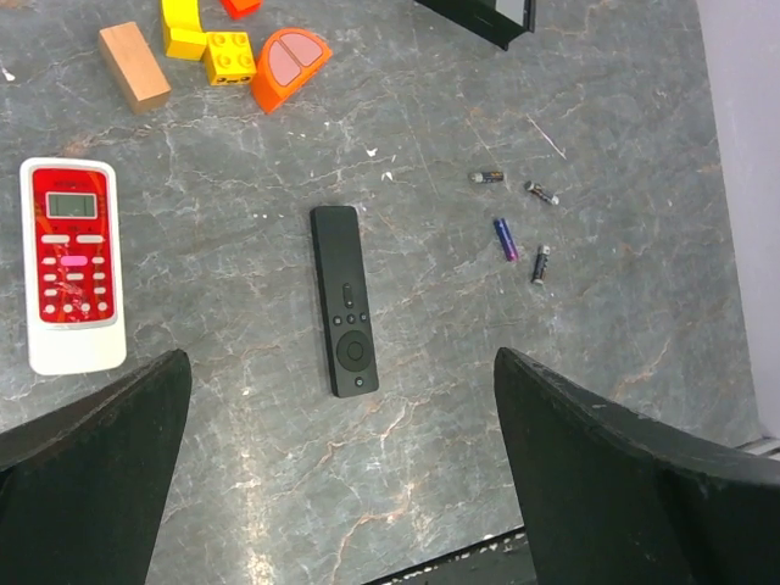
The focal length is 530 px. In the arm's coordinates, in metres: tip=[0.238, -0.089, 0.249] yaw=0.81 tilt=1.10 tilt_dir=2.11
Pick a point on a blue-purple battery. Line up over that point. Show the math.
Blue-purple battery: at (499, 222)
Going straight down, the gripper lands at: (177, 370)
Offset right in the picture ≈ 0.298 m
Offset up in the picture ≈ 0.144 m
Picture right, in the arm's axes = (cos(yaw), sin(yaw)) = (cos(0.81), sin(0.81)) = (0.689, 0.724)
Picture up, in the arm's axes = (-sin(yaw), cos(yaw)) = (-0.724, 0.689)
Move = offset right × picture right + offset up × picture up = 0.298 × (0.689, 0.724) + 0.144 × (-0.724, 0.689) = (0.101, 0.315) m
Target = tip + move = (0.238, -0.089) + (0.101, 0.315) = (0.339, 0.226) m
Length of the move = √(0.101² + 0.315²) = 0.331 m
Lined up already (within 0.02 m)? 0.331 ≥ 0.02, so no
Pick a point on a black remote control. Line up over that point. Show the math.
Black remote control: at (333, 218)
Going straight down, the gripper lands at: (177, 370)
Offset right in the picture ≈ 0.112 m
Offset up in the picture ≈ 0.119 m
Picture right, in the arm's axes = (cos(yaw), sin(yaw)) = (cos(0.81), sin(0.81)) = (0.689, 0.724)
Picture up, in the arm's axes = (-sin(yaw), cos(yaw)) = (-0.724, 0.689)
Move = offset right × picture right + offset up × picture up = 0.112 × (0.689, 0.724) + 0.119 × (-0.724, 0.689) = (-0.009, 0.163) m
Target = tip + move = (0.238, -0.089) + (-0.009, 0.163) = (0.229, 0.074) m
Length of the move = √((-0.009)² + 0.163²) = 0.163 m
Lined up already (within 0.02 m)? 0.163 ≥ 0.02, so no
